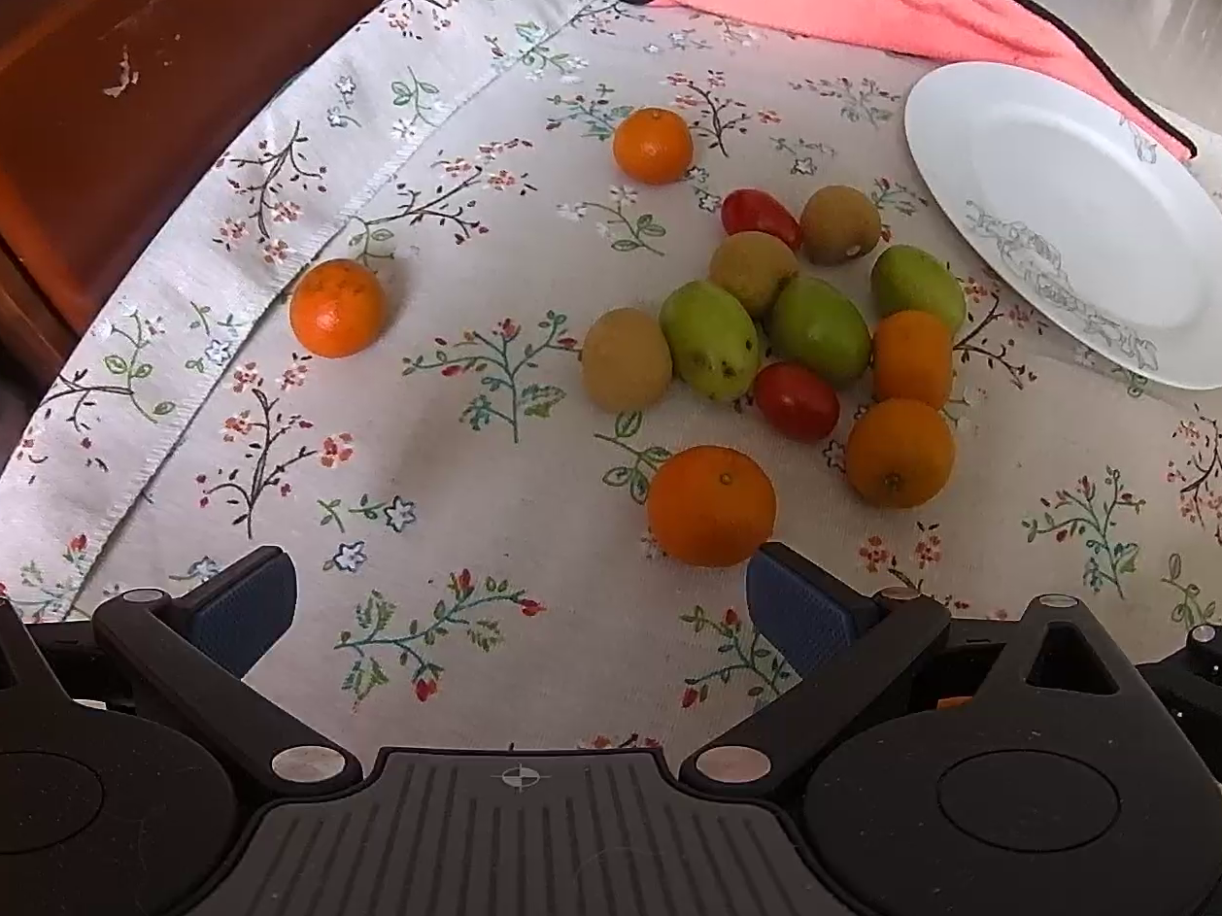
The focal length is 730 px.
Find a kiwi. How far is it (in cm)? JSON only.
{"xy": [842, 225], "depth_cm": 22.5}
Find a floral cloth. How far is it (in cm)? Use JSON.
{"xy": [443, 485], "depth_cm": 20.3}
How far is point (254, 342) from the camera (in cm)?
23.6
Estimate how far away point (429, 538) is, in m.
0.19
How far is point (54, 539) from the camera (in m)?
0.19
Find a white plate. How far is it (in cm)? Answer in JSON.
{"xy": [1064, 195], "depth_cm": 25.5}
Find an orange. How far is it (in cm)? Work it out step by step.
Position in the image: (713, 497)
Opposite edges: (646, 506), (776, 506)
Apparent size = 776 - 646 = 130 px
Physical size ≈ 3.3 cm
Depth = focal length · physical size / apparent size = 730 · 3.3 / 130 = 18.5 cm
